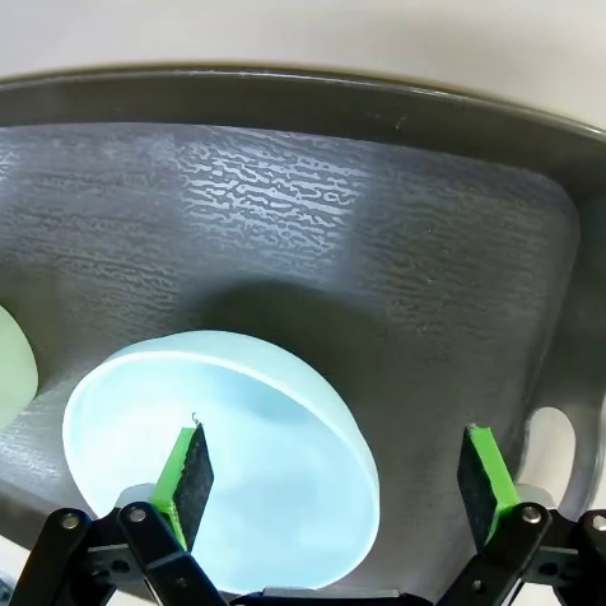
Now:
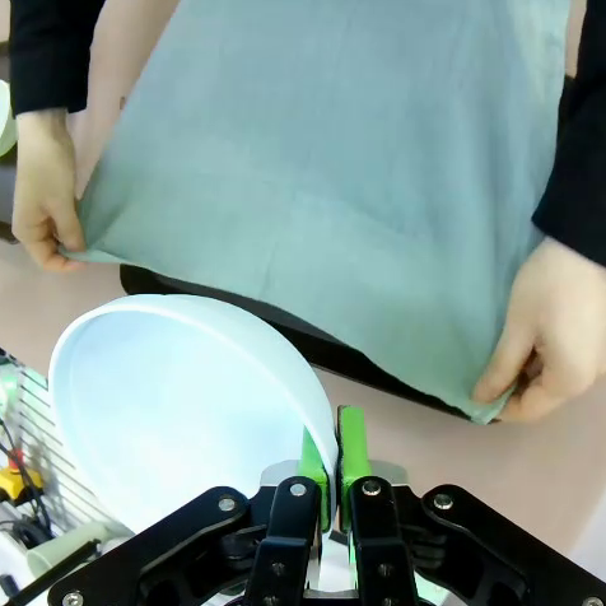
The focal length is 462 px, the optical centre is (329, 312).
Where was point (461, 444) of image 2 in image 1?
out of view
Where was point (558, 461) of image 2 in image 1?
out of view
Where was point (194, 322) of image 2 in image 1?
moved
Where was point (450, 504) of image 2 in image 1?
on the gripper
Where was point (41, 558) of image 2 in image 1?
out of view
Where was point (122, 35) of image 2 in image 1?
out of view
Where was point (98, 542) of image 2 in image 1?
out of view
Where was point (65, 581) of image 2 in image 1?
on the gripper
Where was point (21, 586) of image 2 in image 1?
out of view
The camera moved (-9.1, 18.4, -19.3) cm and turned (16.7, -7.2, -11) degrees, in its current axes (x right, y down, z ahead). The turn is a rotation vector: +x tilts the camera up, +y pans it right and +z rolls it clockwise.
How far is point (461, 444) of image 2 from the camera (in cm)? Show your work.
Match in image 1: out of view, so can't triangulate
Depth: about 37.9 cm
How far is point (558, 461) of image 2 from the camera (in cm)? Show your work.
Match in image 1: out of view, so can't triangulate
Depth: about 35.5 cm
